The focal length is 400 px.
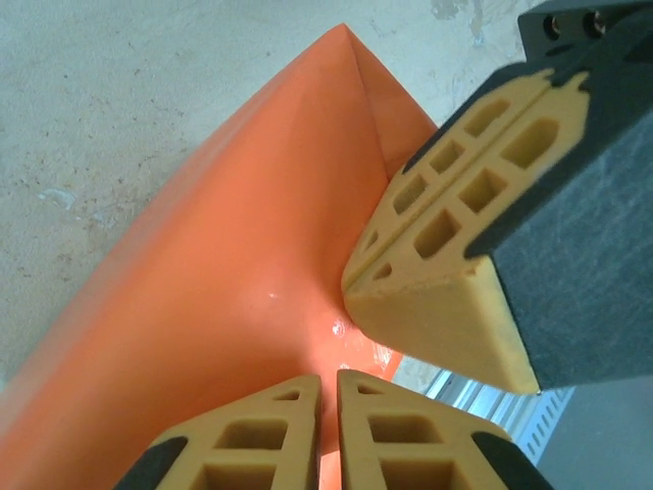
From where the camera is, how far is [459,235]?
72 mm

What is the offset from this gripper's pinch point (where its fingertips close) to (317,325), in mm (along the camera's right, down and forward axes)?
(-2, -15, 0)

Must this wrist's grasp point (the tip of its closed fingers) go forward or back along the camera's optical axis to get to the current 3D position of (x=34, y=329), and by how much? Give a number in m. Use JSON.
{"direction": "forward", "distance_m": 0.095}

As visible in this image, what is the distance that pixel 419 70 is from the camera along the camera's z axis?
1.115 feet

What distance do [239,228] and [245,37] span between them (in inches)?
8.51

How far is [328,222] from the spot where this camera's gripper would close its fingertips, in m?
0.040

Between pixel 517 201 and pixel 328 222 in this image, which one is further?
pixel 328 222

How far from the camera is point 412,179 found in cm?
9.8

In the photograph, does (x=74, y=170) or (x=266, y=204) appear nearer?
(x=266, y=204)

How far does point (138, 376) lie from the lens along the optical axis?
2.99 inches

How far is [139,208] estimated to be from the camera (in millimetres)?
217

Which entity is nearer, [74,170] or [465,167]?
[465,167]

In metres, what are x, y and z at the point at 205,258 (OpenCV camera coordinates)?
(-0.025, 0.003, 0.084)

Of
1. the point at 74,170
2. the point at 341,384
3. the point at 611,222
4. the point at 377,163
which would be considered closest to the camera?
the point at 611,222

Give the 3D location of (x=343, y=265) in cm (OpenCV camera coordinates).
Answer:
(0.5, 0.6, 10.0)

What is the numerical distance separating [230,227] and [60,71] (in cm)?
18.3

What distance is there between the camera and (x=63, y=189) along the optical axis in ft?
0.653

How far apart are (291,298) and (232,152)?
37 millimetres

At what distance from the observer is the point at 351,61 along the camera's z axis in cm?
11.0

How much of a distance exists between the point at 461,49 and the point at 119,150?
12.45 inches

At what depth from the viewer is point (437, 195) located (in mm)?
86

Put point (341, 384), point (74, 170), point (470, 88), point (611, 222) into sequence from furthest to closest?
1. point (470, 88)
2. point (74, 170)
3. point (341, 384)
4. point (611, 222)

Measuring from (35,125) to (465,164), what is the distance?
210 millimetres

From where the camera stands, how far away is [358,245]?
100 mm

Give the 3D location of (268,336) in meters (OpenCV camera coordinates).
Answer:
(-0.012, 0.021, 0.089)

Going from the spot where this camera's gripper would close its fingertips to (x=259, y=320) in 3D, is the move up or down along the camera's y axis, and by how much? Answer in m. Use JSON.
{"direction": "up", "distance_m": 0.017}
